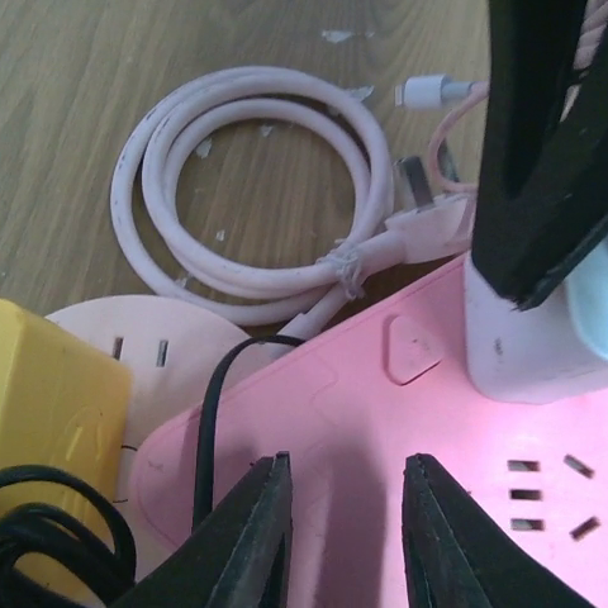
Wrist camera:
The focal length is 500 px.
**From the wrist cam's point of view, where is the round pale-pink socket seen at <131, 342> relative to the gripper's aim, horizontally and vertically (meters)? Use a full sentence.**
For the TCP to aim directly at the round pale-pink socket seen at <131, 342>, the required in-plane correction is 0.061m left and 0.003m up.

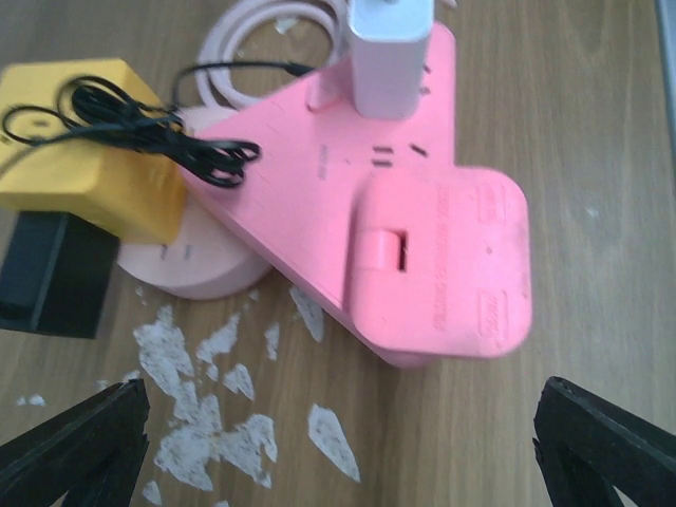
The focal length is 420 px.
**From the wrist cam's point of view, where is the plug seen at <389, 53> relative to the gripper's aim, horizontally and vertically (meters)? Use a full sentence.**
For the TCP to aim directly at the plug seen at <389, 53>, the required in-plane correction is 0.017m right and 0.074m up.

